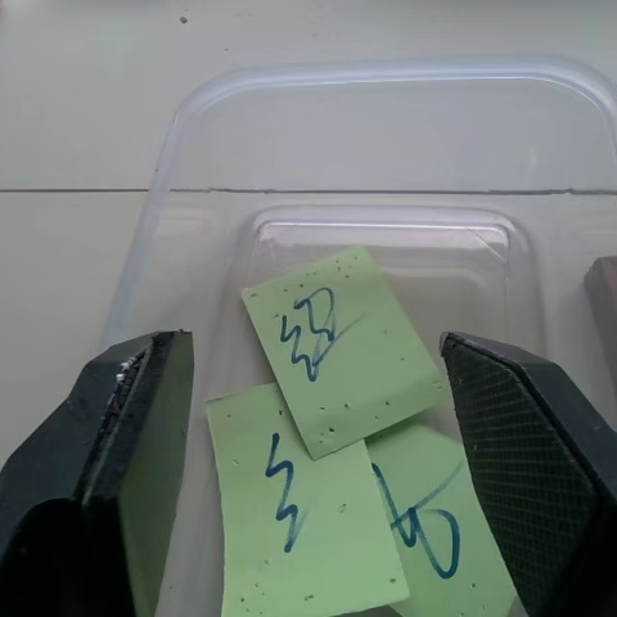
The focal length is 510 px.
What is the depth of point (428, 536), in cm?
14.0
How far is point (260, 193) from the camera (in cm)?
22.9
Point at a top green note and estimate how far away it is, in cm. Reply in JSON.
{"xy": [343, 347], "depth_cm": 17.4}
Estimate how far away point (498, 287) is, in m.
0.185
